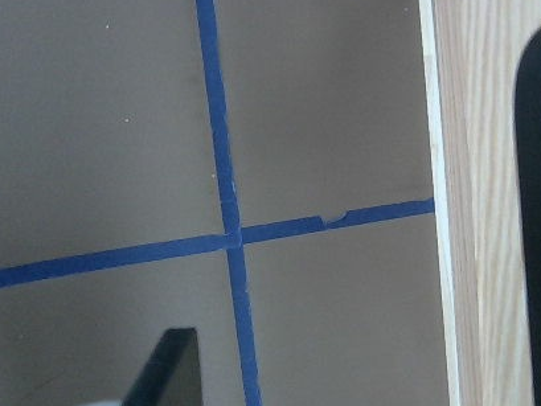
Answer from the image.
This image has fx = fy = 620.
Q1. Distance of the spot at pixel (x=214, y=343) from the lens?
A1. approx. 36.4 cm

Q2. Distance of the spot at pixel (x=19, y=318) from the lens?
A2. approx. 33.8 cm

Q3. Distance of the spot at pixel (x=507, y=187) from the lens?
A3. approx. 18.5 cm

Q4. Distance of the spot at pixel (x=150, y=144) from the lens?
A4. approx. 33.9 cm

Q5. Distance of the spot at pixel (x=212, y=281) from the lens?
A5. approx. 35.8 cm

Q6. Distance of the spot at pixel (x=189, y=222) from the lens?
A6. approx. 35.0 cm

